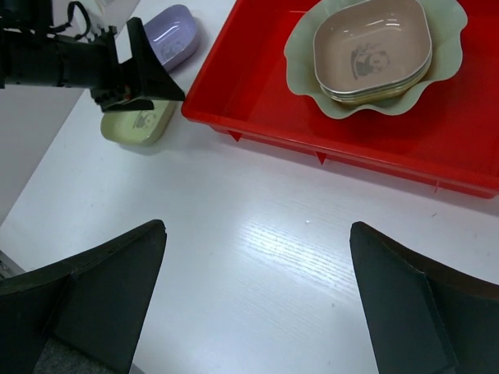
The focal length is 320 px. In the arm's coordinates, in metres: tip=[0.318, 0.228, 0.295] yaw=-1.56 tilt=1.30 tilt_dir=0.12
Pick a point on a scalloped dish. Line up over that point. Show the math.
Scalloped dish: at (446, 16)
Spot straight below the gripper: (349, 289)
Error right in the image ≈ 0.159 m
Error up in the image ≈ 0.306 m
Image right, in the arm's axes = (cos(yaw), sin(yaw)) = (cos(-1.56), sin(-1.56)) = (0.011, -1.000)
Image up, in the arm's axes = (-sin(yaw), cos(yaw)) = (1.000, 0.011)
Move = error right * image right + error up * image up = 0.159 * (0.011, -1.000) + 0.306 * (1.000, 0.011) = (0.308, -0.156) m
Goal = tip + move = (0.318, 0.228) + (0.308, -0.156) = (0.626, 0.072) m
Distance to move = sqrt(0.308^2 + (-0.156)^2) = 0.345 m
Lined up before moving (within 0.02 m)? 0.345 >= 0.02, so no
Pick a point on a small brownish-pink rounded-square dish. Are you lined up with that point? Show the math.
Small brownish-pink rounded-square dish: at (371, 45)
Spot straight below the gripper: (349, 289)
Error right in the image ≈ 0.069 m
Error up in the image ≈ 0.318 m
Image right, in the arm's axes = (cos(yaw), sin(yaw)) = (cos(-1.56), sin(-1.56)) = (0.011, -1.000)
Image up, in the arm's axes = (-sin(yaw), cos(yaw)) = (1.000, 0.011)
Move = error right * image right + error up * image up = 0.069 * (0.011, -1.000) + 0.318 * (1.000, 0.011) = (0.319, -0.066) m
Goal = tip + move = (0.318, 0.228) + (0.319, -0.066) = (0.637, 0.162) m
Distance to move = sqrt(0.319^2 + (-0.066)^2) = 0.326 m
Lined up (within 0.02 m)? 0.326 >= 0.02, so no
